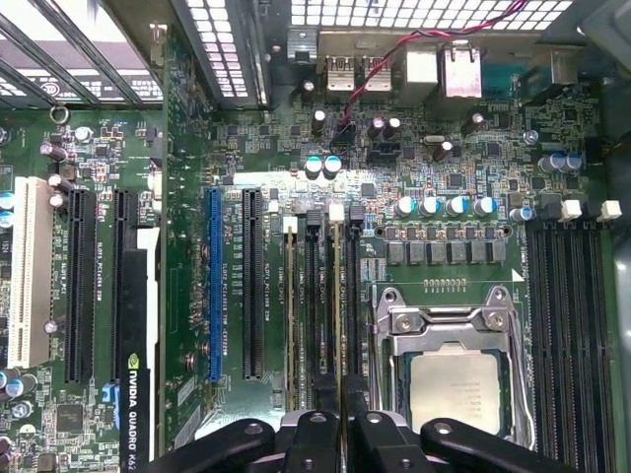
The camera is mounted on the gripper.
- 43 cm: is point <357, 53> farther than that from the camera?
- no
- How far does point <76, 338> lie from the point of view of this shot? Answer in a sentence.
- From the viewpoint of this photo, point <76, 338> is 17.6 cm away.
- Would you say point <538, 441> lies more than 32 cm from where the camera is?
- no
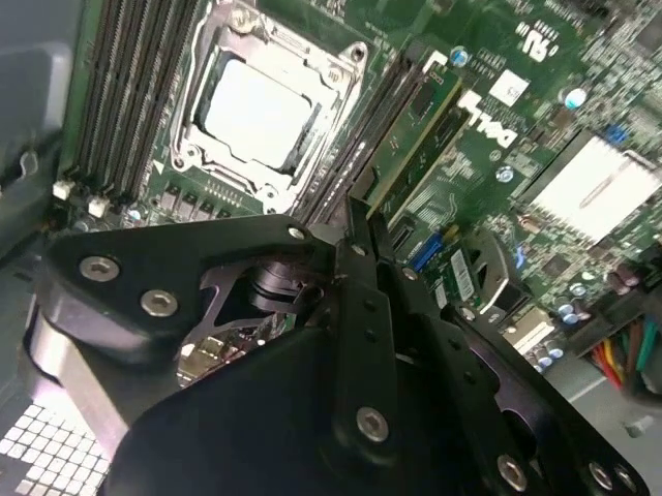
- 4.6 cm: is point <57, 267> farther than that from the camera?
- yes
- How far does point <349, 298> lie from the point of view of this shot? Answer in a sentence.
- From the viewpoint of this photo, point <349, 298> is 9.3 cm away.
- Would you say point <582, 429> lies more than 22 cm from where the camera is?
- no
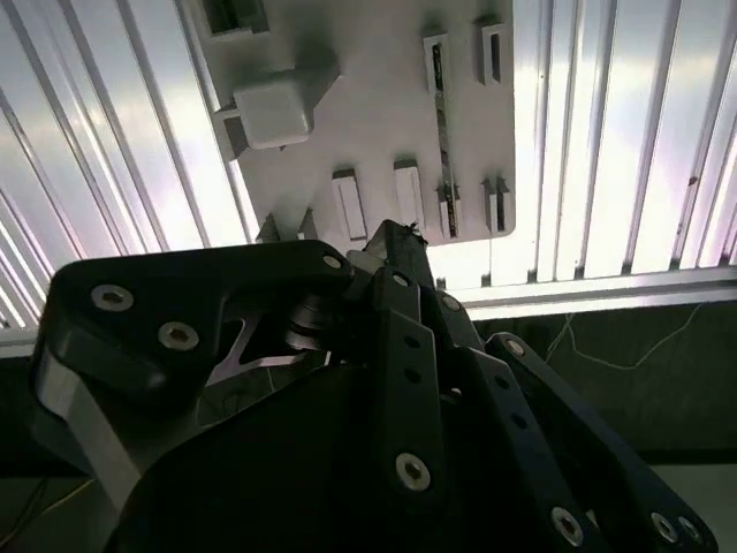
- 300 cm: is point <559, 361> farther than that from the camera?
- no
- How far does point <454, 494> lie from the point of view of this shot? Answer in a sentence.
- From the viewpoint of this photo, point <454, 494> is 7.1 cm away.
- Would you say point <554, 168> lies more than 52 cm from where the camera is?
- no
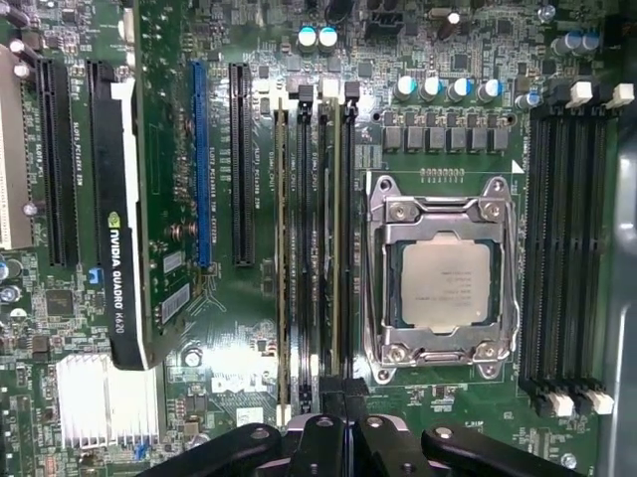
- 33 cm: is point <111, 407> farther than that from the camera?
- no
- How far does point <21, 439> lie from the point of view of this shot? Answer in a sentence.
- From the viewpoint of this photo, point <21, 439> is 18.8 cm away.
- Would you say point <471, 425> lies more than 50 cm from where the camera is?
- no
